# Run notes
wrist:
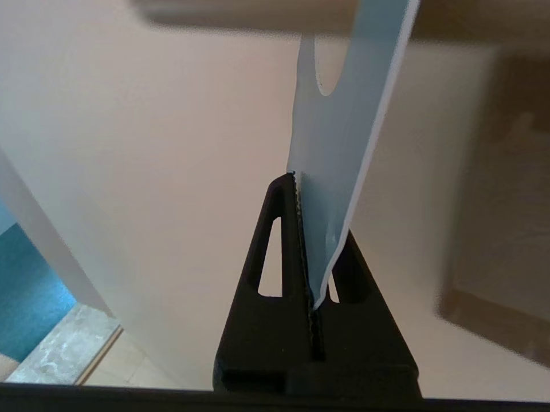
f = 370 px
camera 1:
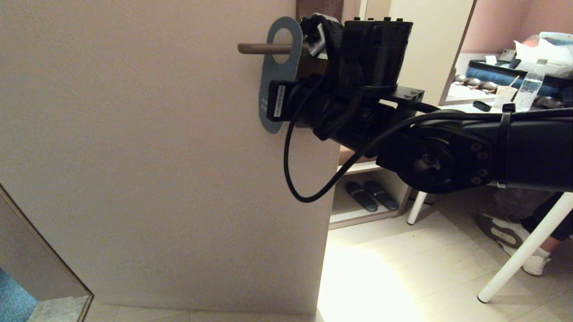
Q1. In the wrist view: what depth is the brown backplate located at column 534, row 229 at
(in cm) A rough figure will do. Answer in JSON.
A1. {"answer_cm": 13}

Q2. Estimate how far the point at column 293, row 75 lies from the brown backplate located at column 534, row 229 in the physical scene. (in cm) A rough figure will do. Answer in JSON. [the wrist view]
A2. {"answer_cm": 11}

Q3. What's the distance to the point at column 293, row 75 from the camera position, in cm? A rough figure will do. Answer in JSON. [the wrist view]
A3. {"answer_cm": 17}

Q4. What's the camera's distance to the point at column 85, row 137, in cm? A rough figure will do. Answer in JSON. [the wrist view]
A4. {"answer_cm": 38}

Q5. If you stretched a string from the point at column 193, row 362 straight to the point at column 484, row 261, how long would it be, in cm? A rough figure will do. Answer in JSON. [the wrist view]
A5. {"answer_cm": 67}

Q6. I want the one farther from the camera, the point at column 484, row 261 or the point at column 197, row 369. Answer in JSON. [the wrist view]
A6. {"answer": "point at column 197, row 369"}

